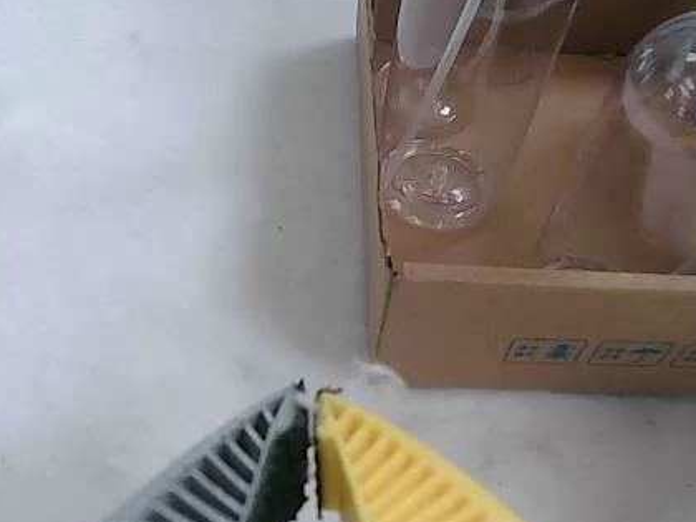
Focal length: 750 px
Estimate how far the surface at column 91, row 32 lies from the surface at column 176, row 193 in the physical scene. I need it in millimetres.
roughly 117 millimetres
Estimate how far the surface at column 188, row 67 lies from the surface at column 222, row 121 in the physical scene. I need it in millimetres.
roughly 41 millimetres
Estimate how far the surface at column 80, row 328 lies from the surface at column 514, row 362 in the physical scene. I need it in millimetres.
roughly 155 millimetres
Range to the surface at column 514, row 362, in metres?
0.258 metres.
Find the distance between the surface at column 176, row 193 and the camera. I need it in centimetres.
31.2 centimetres.
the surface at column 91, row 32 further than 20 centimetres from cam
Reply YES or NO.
YES
